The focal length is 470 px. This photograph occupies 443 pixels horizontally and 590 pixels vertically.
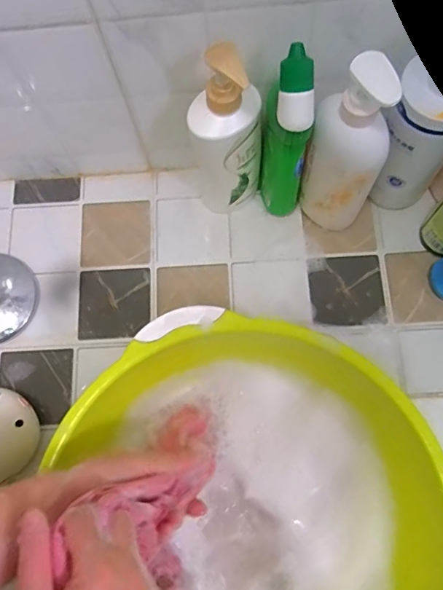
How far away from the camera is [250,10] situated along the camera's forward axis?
0.430 m

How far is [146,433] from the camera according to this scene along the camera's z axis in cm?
50.9

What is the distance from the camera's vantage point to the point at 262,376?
0.554 meters

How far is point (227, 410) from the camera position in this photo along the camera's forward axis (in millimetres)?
543

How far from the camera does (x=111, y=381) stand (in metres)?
0.445

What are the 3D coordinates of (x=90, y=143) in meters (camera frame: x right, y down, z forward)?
(-0.170, -0.196, 0.614)

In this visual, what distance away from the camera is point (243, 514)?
503mm

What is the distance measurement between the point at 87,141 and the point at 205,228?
18.8cm

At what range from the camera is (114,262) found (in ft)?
2.093

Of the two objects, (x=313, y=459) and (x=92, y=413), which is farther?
(x=313, y=459)

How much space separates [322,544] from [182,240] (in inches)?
15.58

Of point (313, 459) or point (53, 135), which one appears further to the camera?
point (53, 135)

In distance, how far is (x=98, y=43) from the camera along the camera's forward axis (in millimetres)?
464

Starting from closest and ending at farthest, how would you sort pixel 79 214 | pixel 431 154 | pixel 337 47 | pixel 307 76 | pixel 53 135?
pixel 307 76 < pixel 337 47 < pixel 431 154 < pixel 53 135 < pixel 79 214

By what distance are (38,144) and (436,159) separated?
48.4 cm

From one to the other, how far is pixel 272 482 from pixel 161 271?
29.6 centimetres

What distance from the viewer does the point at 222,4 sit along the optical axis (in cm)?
42.2

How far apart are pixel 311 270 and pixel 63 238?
33.9 centimetres

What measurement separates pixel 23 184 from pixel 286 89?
0.417 m

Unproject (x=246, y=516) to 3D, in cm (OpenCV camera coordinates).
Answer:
(2.7, 23.5, 50.2)

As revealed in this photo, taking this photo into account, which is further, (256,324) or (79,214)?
(79,214)

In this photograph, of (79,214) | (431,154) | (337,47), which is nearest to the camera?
(337,47)

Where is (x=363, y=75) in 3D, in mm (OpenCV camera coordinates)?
(121, -187, 403)
